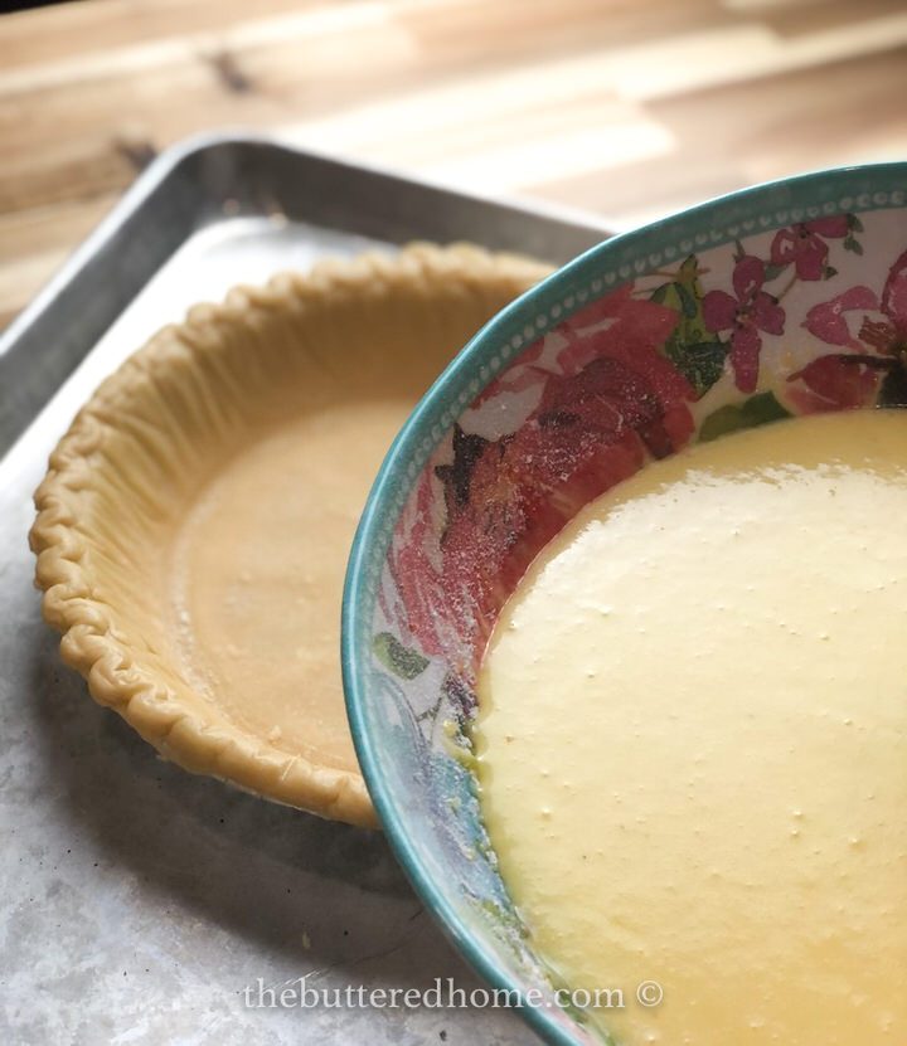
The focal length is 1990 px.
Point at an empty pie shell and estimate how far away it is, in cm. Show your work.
Location: (247, 511)
Edges: (151, 743), (368, 254)
Span in the image = √((368 − 151)² + (743 − 254)²) = 535 px
True span ≈ 20.5 cm
Distance = focal length × true span / span in the image = 1990 × 20.5 / 535 = 76.3 cm
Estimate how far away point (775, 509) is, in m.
0.66
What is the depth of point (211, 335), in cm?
79.1
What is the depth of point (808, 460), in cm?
67.2
